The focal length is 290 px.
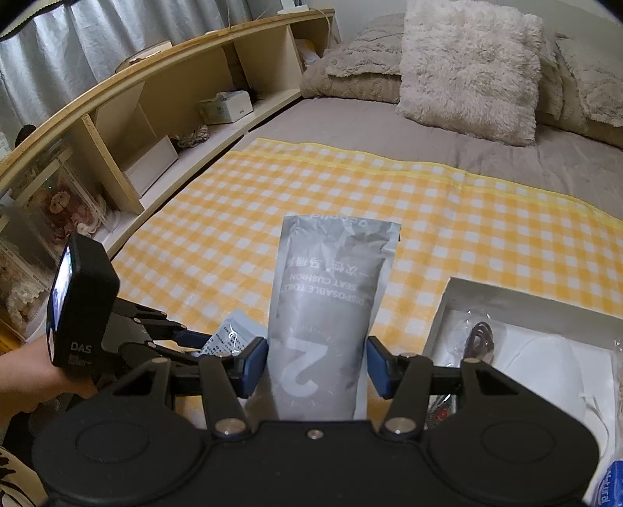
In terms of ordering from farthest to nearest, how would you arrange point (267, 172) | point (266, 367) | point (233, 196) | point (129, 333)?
point (267, 172) > point (233, 196) > point (129, 333) > point (266, 367)

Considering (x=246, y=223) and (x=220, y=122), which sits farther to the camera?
(x=220, y=122)

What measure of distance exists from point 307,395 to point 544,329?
26.7 centimetres

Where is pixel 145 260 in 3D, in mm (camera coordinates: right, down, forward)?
(-295, -17, 438)

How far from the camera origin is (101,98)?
34.8cm

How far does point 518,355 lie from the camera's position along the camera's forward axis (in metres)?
0.23

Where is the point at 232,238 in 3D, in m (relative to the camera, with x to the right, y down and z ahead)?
(-0.131, -0.050, 0.438)

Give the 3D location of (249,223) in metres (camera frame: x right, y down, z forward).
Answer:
(-0.108, -0.076, 0.457)

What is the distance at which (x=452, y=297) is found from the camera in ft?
0.91

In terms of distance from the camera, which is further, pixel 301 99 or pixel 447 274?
pixel 301 99

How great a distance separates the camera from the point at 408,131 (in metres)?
0.59

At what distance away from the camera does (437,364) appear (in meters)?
0.26

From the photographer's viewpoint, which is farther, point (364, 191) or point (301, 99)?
point (301, 99)

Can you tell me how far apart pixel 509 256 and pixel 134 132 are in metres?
0.85

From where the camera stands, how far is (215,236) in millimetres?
448

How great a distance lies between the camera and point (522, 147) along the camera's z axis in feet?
1.55

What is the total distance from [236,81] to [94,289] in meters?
1.06

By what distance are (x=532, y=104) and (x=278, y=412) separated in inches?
28.32

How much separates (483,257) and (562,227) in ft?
0.54

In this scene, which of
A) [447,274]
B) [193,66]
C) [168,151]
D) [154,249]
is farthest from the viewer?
[193,66]

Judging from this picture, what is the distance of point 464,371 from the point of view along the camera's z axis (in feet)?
0.28

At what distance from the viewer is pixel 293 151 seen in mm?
584

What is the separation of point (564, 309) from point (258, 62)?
109.4 centimetres
